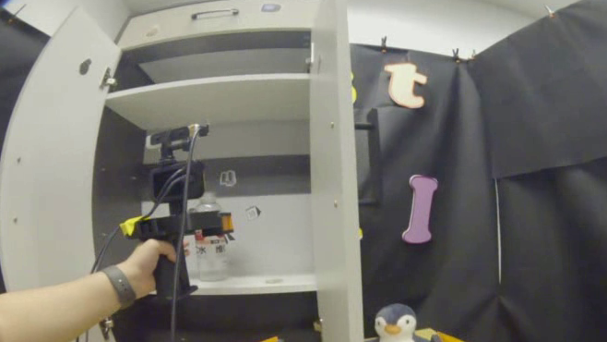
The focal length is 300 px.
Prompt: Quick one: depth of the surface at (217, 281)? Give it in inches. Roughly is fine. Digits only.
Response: 23

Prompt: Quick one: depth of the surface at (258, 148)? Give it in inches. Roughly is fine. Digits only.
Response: 34

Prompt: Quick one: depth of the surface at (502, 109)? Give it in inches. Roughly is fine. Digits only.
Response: 40

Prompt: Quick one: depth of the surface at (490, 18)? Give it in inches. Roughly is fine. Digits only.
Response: 54

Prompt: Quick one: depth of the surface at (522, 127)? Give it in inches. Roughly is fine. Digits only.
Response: 36

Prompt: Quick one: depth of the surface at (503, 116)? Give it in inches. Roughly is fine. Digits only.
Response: 40

